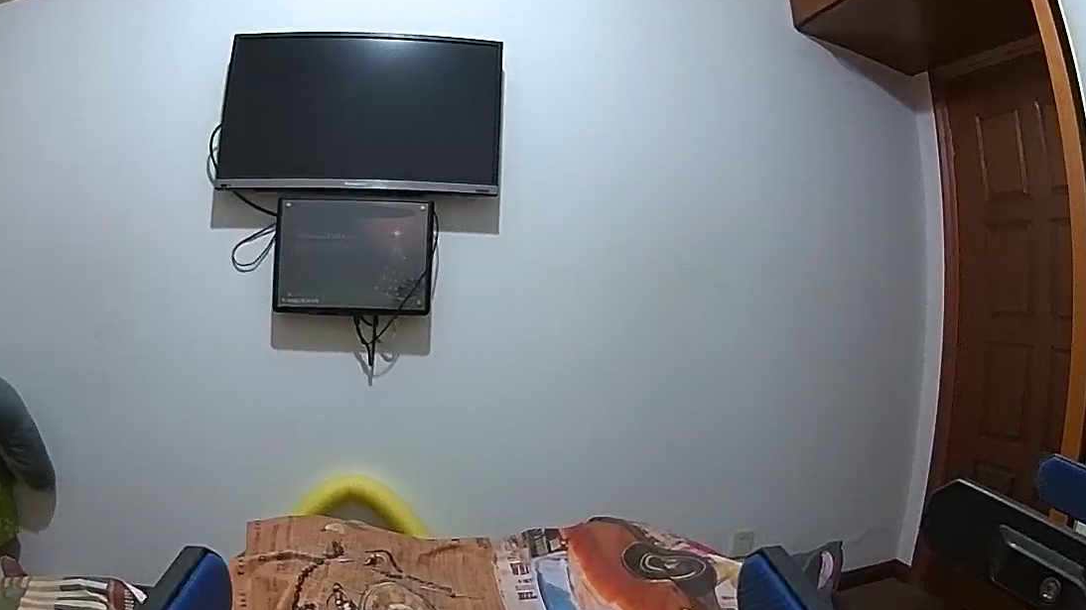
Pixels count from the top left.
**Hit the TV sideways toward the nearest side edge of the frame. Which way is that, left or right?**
Left.

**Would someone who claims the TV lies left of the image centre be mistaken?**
No.

